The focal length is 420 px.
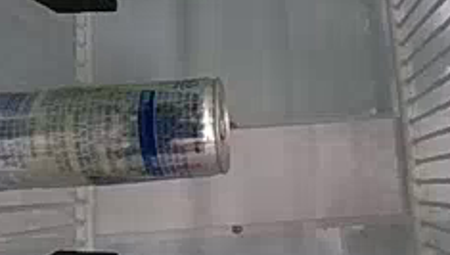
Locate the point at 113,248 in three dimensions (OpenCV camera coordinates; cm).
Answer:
(-9.5, 10.5, 37.4)

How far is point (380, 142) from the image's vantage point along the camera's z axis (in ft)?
1.138

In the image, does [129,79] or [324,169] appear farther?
[129,79]

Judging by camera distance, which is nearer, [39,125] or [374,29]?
[39,125]

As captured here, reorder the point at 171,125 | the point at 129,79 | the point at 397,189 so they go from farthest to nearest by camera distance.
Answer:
the point at 129,79 → the point at 397,189 → the point at 171,125

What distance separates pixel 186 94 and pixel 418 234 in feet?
0.760

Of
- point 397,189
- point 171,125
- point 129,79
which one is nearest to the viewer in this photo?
point 171,125

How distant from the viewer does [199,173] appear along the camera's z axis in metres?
0.219

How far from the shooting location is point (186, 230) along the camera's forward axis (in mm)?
363

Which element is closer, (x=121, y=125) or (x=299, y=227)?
(x=121, y=125)

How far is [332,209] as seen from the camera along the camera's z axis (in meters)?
0.347

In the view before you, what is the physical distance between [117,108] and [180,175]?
1.81 inches

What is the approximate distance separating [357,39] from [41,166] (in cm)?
28.0

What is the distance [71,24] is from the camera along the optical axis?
39.7 cm

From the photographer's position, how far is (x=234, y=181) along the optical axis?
36.0cm

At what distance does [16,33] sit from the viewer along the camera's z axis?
0.349m

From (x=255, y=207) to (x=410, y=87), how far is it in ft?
0.550

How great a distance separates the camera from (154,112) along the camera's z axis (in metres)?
0.207

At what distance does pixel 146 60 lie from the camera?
1.288 ft

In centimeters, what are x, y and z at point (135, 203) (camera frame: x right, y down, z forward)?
(-7.6, 6.6, 36.6)

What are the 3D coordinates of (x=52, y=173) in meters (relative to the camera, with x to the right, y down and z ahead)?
(-0.084, 0.023, 0.215)

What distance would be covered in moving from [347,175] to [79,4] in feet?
0.837

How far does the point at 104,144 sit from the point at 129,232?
0.180m
